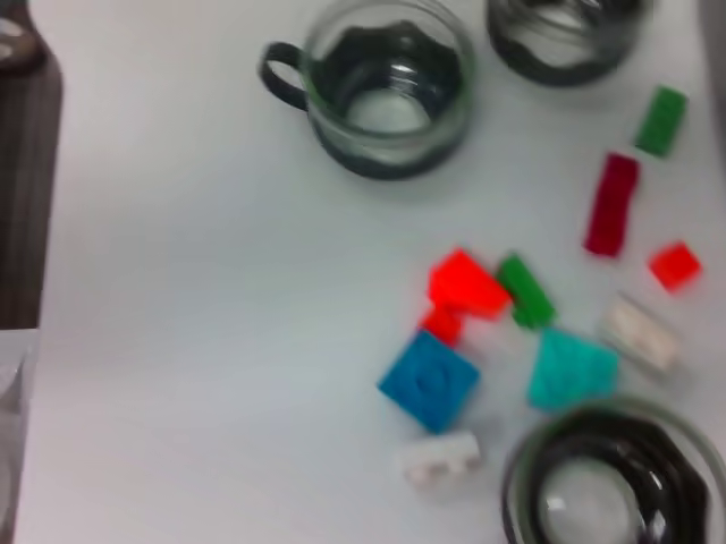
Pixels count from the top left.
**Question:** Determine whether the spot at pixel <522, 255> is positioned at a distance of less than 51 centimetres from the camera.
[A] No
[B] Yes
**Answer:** B

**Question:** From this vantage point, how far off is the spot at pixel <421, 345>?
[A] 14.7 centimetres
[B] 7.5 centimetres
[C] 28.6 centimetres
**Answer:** C

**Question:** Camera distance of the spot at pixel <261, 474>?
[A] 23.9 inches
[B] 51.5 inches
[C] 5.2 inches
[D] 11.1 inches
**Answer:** D

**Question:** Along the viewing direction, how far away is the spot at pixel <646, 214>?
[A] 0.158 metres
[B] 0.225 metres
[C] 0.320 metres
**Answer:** C

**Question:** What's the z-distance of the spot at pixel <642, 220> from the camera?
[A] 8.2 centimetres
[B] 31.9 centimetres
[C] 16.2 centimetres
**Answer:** B

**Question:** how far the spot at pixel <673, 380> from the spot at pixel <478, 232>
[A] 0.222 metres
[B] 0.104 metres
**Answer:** B

